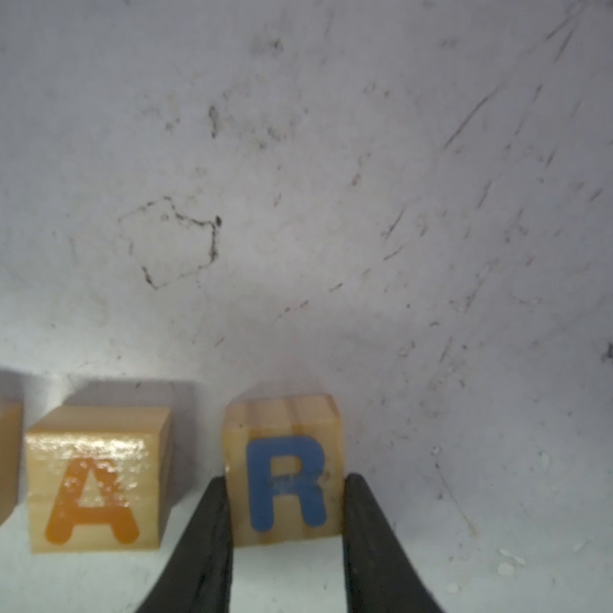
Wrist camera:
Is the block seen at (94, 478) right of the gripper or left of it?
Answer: left
